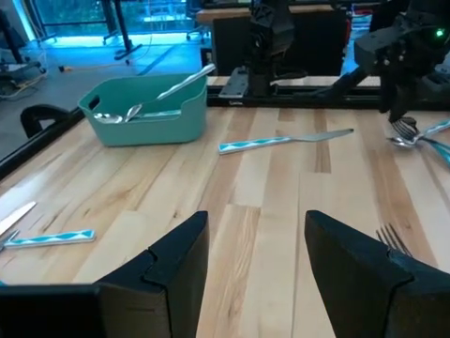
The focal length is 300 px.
Prompt: If the picture were rotated 90 degrees to the left, would the knife seen at <11, 220> sit below or above the light-blue handle seen at <82, 236>?
[1] above
[2] below
Response: 2

Prompt: If a tracker's offset is estimated x minus true x (rightward positive), and it put the estimate on the light-blue handle seen at <82, 236> when the truth was the knife seen at <11, 220>, is the offset positive or negative?
[1] negative
[2] positive
Response: 2

